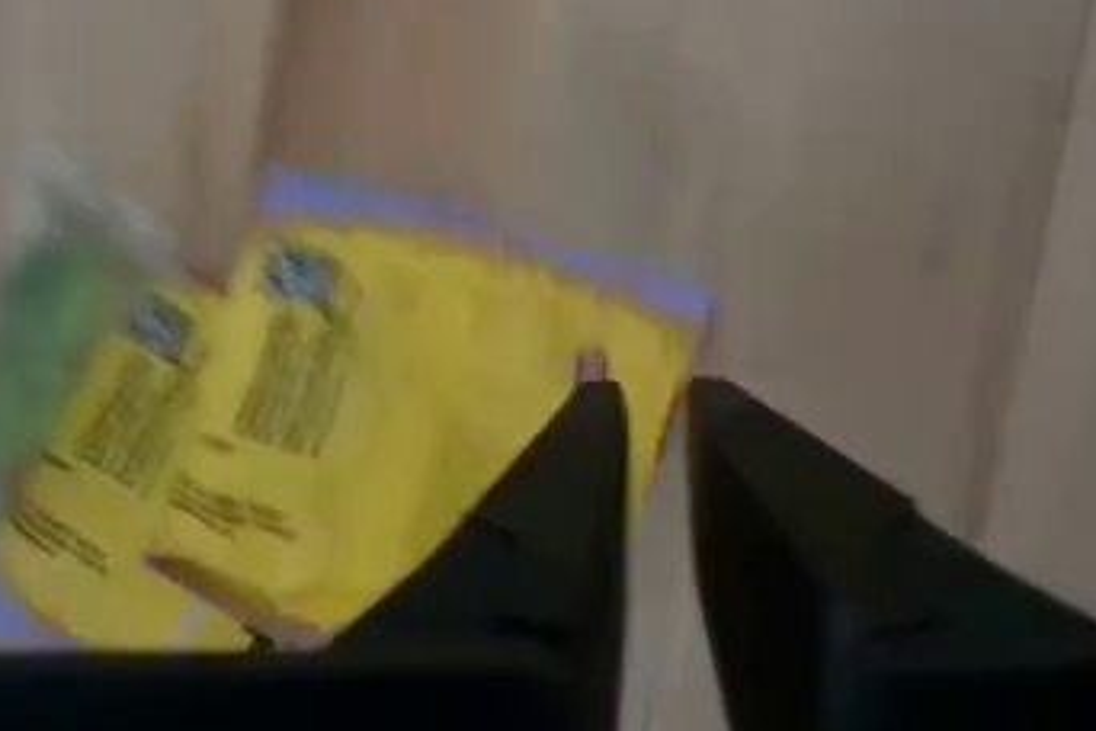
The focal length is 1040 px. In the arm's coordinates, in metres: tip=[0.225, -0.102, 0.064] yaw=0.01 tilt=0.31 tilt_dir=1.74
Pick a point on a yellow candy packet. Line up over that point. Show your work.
Yellow candy packet: pixel (405, 331)
Spot straight below the gripper: (626, 341)
Offset right in the picture ≈ -0.039 m
Offset up in the picture ≈ 0.001 m
Picture right, in the arm's axes = (cos(yaw), sin(yaw)) = (cos(0.01), sin(0.01)) = (1.000, 0.010)
Picture up, in the arm's axes = (-sin(yaw), cos(yaw)) = (-0.010, 1.000)
Move = offset right * picture right + offset up * picture up = -0.039 * (1.000, 0.010) + 0.001 * (-0.010, 1.000) = (-0.039, 0.001) m
Target = tip + move = (0.225, -0.102) + (-0.039, 0.001) = (0.186, -0.101) m
Length of the move = sqrt((-0.039)^2 + 0.001^2) = 0.039 m
Lined up before the move (within 0.02 m)? 0.039 >= 0.02, so no
